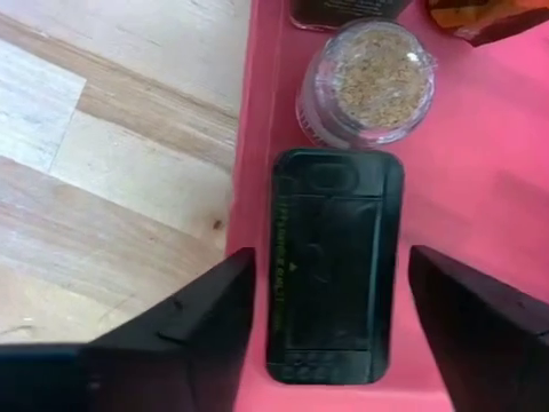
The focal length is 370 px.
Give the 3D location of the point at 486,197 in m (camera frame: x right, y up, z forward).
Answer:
(0.101, 0.004, 0.168)

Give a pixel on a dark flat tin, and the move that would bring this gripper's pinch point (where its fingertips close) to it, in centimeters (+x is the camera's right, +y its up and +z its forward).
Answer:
[335,263], offset (-0.6, 0.5, -2.4)

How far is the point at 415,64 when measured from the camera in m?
0.103

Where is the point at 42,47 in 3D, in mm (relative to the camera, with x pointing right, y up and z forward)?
(-94, 65, 158)

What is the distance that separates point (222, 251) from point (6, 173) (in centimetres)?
9.5

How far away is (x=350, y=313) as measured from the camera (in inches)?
3.30

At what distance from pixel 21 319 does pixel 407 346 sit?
0.175 metres

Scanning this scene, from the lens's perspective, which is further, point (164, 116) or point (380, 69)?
point (164, 116)

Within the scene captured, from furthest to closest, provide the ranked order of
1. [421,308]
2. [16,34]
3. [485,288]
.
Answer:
[16,34], [421,308], [485,288]

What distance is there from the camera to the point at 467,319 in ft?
0.243

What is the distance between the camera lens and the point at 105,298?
0.558 ft

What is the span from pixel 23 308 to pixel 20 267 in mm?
18

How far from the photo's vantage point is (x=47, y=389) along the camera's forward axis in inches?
1.51

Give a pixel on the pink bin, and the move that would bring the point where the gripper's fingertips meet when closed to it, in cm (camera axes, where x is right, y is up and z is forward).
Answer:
[536, 196], offset (10.7, 2.3, 6.1)

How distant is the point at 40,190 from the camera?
16.5cm

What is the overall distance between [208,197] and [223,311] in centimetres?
9.8

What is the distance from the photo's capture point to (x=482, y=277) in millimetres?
83

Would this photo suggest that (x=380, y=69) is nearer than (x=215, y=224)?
Yes

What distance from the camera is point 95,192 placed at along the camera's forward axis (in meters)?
0.165
